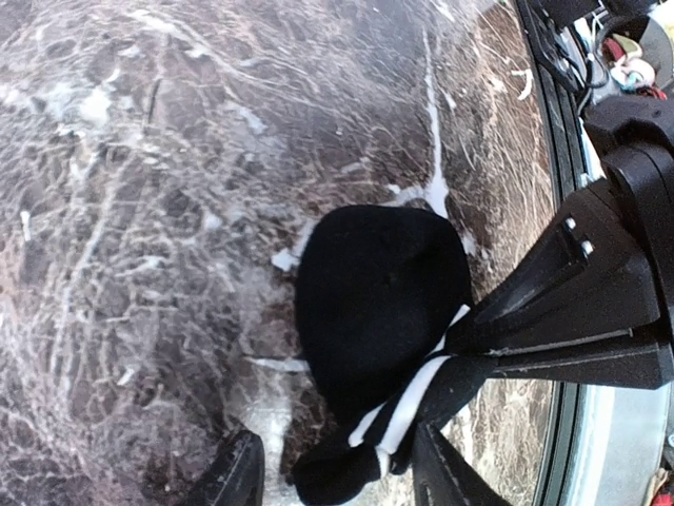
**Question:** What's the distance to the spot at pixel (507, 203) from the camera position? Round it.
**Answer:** approximately 18 cm

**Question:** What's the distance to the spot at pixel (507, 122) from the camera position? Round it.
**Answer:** approximately 19 cm

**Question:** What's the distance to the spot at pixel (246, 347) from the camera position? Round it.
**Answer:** approximately 10 cm

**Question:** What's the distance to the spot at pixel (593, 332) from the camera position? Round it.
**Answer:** approximately 9 cm

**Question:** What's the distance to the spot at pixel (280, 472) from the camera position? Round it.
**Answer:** approximately 10 cm

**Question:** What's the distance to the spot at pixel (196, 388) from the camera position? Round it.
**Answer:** approximately 9 cm

